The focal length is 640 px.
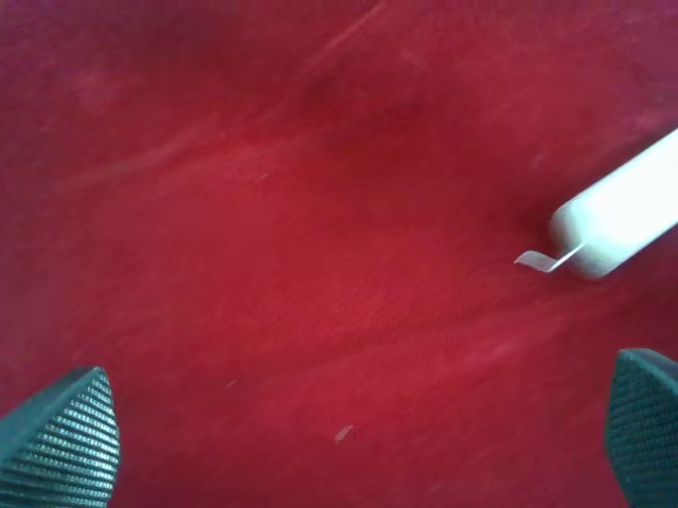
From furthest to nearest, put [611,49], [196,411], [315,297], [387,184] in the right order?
[611,49] → [387,184] → [315,297] → [196,411]

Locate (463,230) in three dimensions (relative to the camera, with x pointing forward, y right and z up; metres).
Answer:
(0.414, 0.077, 0.016)

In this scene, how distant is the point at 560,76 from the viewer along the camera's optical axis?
483 mm

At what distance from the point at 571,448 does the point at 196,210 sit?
0.256 metres

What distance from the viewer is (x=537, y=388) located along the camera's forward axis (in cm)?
37.2

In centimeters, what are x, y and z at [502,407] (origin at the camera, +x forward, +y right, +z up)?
(36.4, 9.0, -8.6)

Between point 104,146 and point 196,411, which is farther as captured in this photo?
point 104,146

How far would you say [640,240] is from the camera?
0.394m

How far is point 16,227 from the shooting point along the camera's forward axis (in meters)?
0.377

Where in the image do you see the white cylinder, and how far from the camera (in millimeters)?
[625,211], 400 millimeters

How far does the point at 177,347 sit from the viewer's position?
1.171 ft

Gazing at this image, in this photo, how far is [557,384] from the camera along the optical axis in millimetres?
374

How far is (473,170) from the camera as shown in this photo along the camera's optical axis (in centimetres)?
43.5

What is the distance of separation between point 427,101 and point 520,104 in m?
0.068

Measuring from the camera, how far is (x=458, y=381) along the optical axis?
1.207ft

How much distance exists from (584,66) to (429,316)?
24.6 cm

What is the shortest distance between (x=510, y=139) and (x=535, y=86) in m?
0.055

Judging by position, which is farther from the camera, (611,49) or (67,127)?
(611,49)
